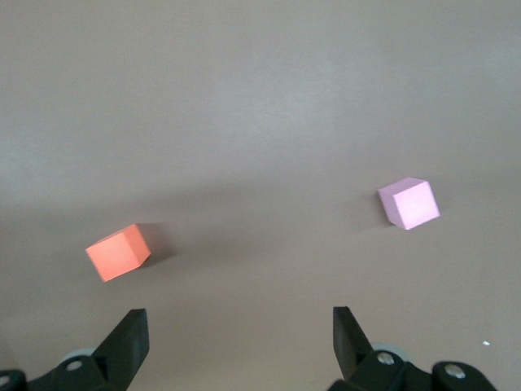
the pink block at (408, 199) width (real):
0.076 meters
range to the pink block at (408, 199):
0.490 meters
